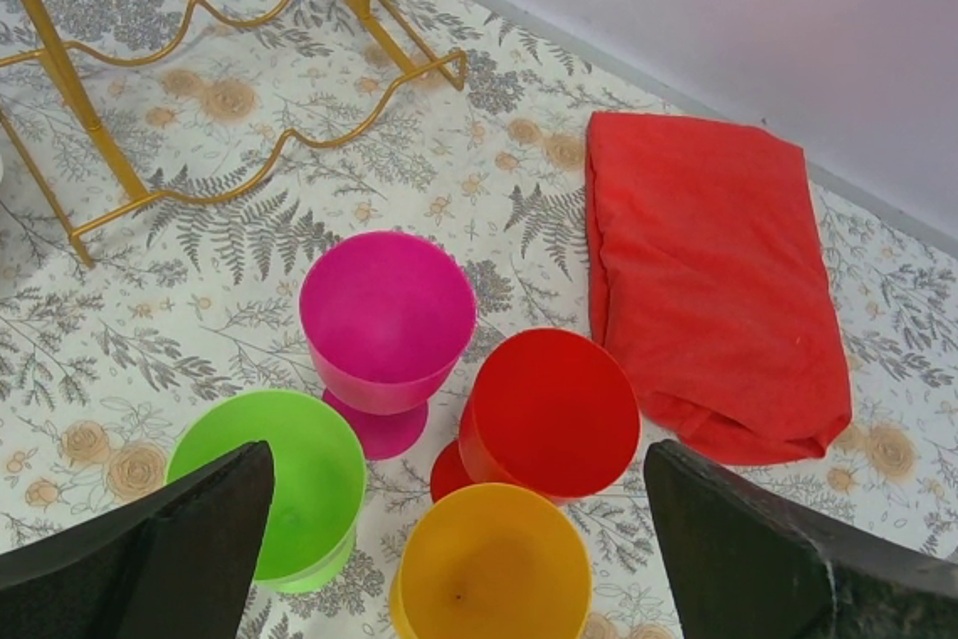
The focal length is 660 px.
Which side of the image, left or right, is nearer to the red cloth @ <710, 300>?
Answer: right
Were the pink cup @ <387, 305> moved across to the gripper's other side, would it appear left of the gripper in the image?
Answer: no
